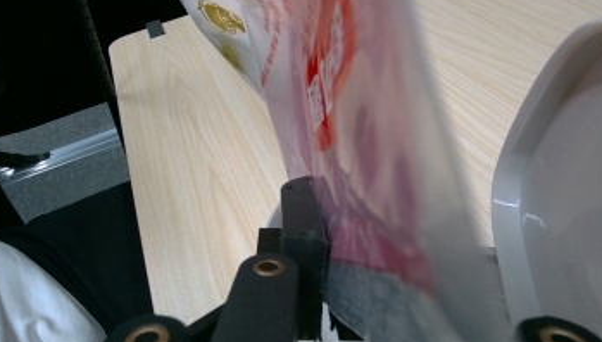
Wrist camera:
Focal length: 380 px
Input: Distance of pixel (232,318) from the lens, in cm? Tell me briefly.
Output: Depth: 5.9 cm.
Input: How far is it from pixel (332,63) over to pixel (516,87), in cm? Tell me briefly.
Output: Around 32.3 cm.
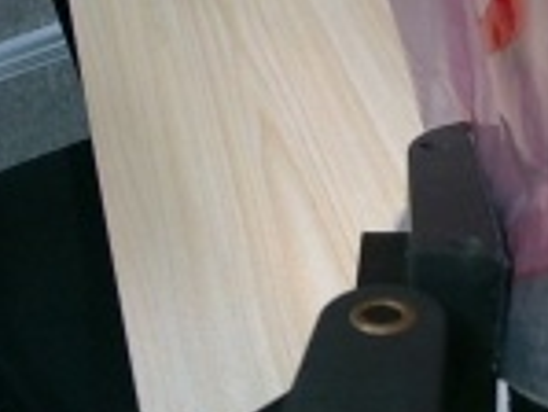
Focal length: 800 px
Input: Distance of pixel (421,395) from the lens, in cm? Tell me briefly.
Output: Depth: 6.5 cm.
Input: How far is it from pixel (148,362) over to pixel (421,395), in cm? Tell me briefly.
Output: Around 21.8 cm.
